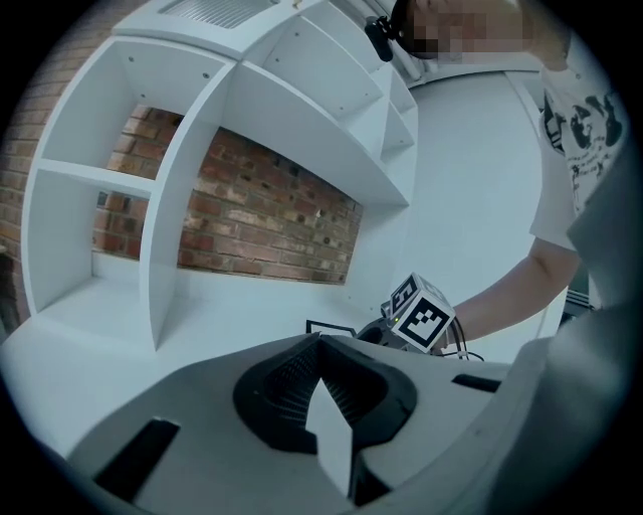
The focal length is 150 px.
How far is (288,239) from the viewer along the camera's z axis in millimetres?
619

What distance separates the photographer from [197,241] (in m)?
0.406

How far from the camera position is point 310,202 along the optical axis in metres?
0.651

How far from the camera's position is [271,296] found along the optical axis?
508 mm

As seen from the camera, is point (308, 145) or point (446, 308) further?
point (308, 145)

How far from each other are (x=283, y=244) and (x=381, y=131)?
54.4cm

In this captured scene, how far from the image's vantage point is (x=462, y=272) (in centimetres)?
53.8

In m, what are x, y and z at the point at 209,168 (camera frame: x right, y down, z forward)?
(-0.358, -0.286, 0.379)

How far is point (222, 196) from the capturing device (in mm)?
428

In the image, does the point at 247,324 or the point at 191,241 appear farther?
the point at 191,241

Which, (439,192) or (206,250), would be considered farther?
(439,192)

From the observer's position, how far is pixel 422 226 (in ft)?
1.879

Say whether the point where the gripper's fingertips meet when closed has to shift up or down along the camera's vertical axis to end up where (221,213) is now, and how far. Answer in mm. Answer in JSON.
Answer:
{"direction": "up", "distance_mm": 198}

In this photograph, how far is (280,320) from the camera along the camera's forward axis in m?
0.406

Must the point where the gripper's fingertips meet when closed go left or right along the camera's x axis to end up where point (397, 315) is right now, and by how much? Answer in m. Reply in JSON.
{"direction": "right", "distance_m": 0.090}

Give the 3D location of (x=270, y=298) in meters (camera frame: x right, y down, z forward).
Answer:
(-0.177, 0.142, 0.506)

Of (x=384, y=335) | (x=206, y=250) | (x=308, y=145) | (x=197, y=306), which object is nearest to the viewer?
(x=384, y=335)

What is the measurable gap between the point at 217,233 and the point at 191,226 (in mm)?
87

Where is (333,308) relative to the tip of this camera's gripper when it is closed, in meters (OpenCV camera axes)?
(0.040, 0.157, 0.498)

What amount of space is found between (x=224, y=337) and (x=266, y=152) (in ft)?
1.967

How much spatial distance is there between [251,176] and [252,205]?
10.5 cm

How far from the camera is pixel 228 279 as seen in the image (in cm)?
41.5

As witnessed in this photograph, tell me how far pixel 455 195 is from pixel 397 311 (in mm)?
708

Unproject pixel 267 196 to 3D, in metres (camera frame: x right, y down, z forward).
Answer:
(-0.200, -0.227, 0.526)

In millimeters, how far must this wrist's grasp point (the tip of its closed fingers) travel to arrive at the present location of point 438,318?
149

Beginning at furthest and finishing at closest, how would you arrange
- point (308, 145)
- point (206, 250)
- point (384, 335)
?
1. point (206, 250)
2. point (308, 145)
3. point (384, 335)

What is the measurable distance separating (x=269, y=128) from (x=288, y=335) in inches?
21.24
